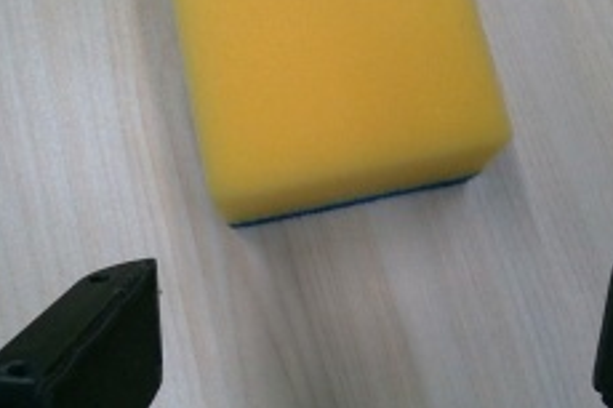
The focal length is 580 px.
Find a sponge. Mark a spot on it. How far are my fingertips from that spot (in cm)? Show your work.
Where the fingertips would meet: at (367, 281), depth ≈ 11.2 cm
Sponge: at (347, 97), depth ≈ 13.0 cm
Forward = object depth − fingertip depth = 13.0 − 11.2 = 1.8 cm
Right of the fingertips ≈ -0.3 cm
Down from the fingertips ≈ -4.0 cm
Straight-line distance = √(forward² + right² + down²) = √(1.8² + (-0.3)² + (-4.0)²) = 4.4 cm
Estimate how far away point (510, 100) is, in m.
0.168
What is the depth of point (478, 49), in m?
0.134
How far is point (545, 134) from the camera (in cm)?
16.7
